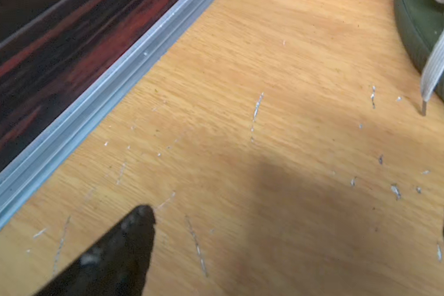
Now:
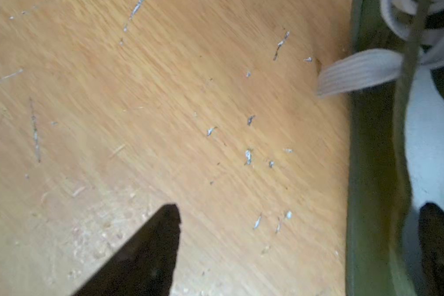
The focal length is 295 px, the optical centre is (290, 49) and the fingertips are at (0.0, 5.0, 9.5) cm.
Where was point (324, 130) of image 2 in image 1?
[443, 143]
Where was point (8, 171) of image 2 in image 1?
out of view
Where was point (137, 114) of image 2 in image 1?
[284, 192]
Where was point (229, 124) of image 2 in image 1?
[366, 169]
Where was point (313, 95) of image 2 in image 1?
[417, 120]
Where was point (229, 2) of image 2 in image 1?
[322, 84]
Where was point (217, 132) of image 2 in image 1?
[358, 181]
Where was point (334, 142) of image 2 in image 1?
out of view
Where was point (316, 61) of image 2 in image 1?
[405, 97]
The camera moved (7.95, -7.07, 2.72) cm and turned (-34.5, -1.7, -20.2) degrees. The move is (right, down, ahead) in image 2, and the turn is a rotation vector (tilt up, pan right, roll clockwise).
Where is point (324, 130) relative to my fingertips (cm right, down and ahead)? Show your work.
In image 1: (443, 143)
Lens distortion: small
Without the rotation = (443, 143) rotated by (34.5, 1.7, 20.2) degrees = (436, 12)
Shift in y = 12 − 130 = -118 px
Pixels from centre = 12 − 49 = -37 px
Depth = (focal length × move down − pixels from centre × move ahead) / shift = (295 × (-7.07) − (-37) × 2.72) / (-118) = (-2085.65 − (-100.64)) / (-118) = -1985.01 / (-118) = 16.8 cm
Right of the camera ≈ 2.0 cm
Down from the camera ≈ 4.3 cm
Offset = (right, down, depth) − fingertips = (2.0, 4.3, 16.8) − (0.0, 5.0, 9.5) = (2.0, -0.7, 7.3) cm
Is that point where the fingertips would close? no
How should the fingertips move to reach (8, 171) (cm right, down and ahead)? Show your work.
In image 1: out of view, so can't triangulate
Depth ≈ 15.7 cm
Right of the camera ≈ -15.1 cm
Down from the camera ≈ 6.1 cm
Offset = (right, down, depth) − fingertips = (-15.1, 6.1, 15.7) − (0.0, 5.0, 9.5) = (-15.1, 1.1, 6.2) cm
Is that point where the fingertips would close? no
